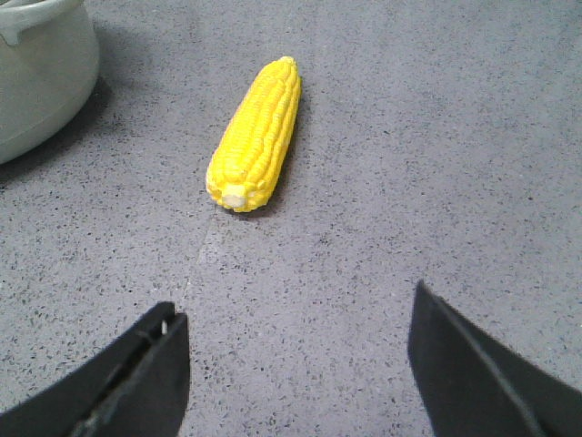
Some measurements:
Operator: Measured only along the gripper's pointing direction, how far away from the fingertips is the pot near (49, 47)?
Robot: 24.6 cm
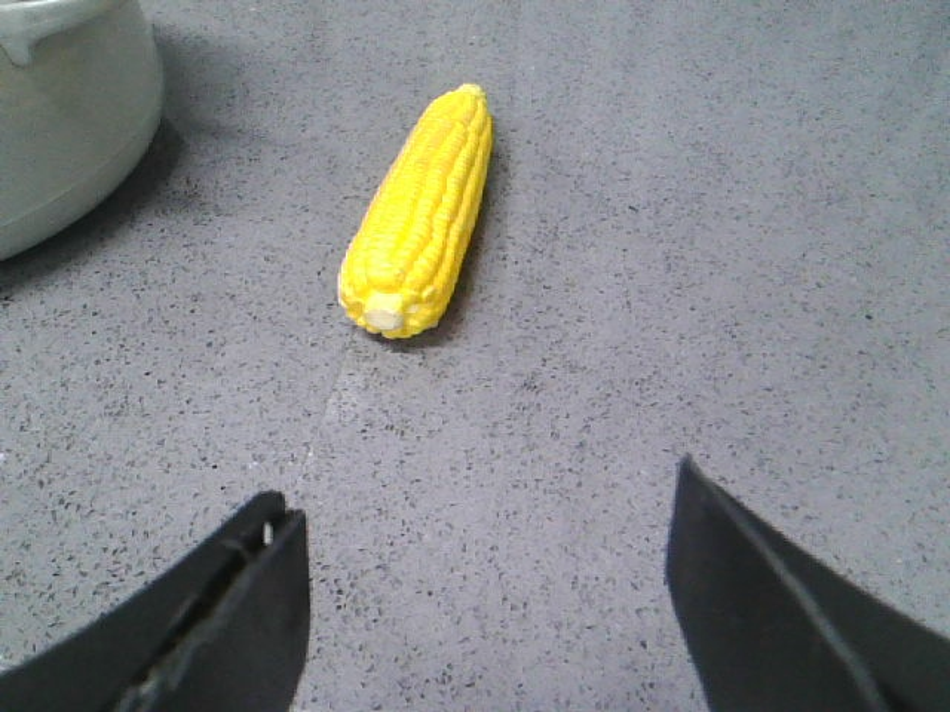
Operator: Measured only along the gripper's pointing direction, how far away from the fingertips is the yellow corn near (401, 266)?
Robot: 19.7 cm
